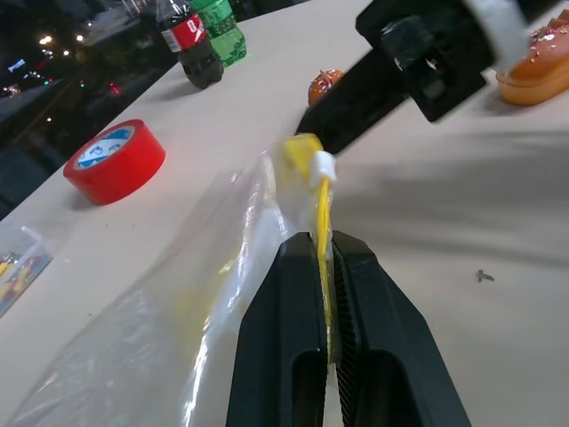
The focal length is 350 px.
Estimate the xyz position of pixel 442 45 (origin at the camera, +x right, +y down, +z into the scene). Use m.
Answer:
(0.056, -0.063, 0.125)

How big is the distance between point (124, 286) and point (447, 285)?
0.227 m

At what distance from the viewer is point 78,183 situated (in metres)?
0.378

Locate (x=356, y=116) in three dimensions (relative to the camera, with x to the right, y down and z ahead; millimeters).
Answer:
(32, -47, 159)

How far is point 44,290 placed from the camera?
12.36 inches

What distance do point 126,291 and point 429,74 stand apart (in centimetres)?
24.5

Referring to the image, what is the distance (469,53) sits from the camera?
12.4 centimetres

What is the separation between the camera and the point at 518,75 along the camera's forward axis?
23.2 cm

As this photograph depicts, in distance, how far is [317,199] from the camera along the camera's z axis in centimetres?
9.6

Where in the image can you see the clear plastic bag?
(191,294)

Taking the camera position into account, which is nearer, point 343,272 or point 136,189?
point 343,272

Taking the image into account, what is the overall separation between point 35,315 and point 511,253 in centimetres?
35.1

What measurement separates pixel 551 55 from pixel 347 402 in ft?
0.862

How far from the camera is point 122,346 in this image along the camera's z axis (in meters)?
0.223

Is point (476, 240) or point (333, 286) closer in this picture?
point (333, 286)

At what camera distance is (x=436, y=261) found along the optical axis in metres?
0.185

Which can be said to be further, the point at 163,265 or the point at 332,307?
the point at 163,265

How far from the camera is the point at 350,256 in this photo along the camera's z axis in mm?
77
